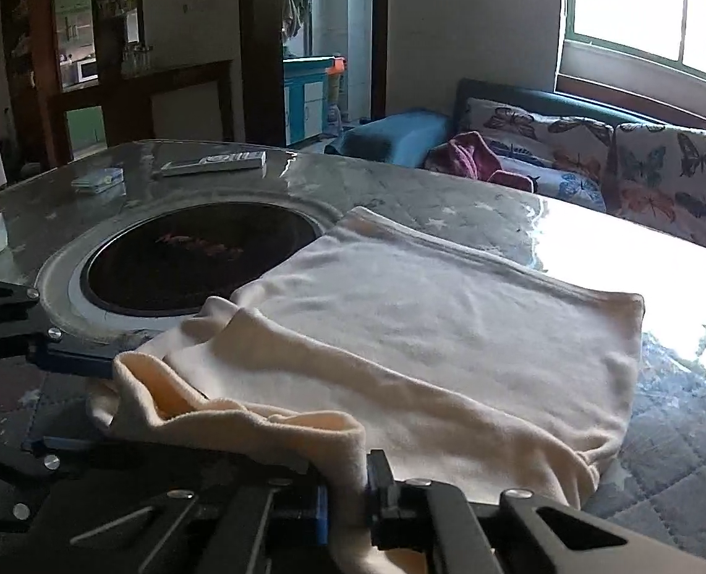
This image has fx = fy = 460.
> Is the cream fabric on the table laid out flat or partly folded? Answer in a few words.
Partly folded
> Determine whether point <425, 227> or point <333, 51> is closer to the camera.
Point <425, 227>.
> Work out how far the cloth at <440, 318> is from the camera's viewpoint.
About 325 millimeters.
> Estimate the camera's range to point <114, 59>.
The depth is 2767 millimeters.
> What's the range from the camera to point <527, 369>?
Approximately 277 millimeters.
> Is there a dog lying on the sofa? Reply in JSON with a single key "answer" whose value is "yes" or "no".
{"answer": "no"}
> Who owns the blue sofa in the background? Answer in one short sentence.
The photo can't tell us who owns the sofa.
